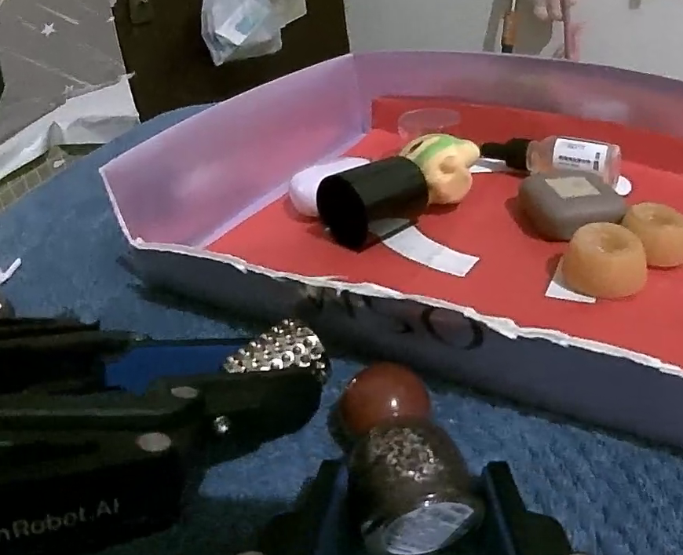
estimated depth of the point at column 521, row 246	21.5 cm
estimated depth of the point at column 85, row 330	15.1 cm
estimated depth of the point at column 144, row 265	21.3 cm
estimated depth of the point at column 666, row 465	11.0 cm
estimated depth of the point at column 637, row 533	9.6 cm
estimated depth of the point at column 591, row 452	12.0 cm
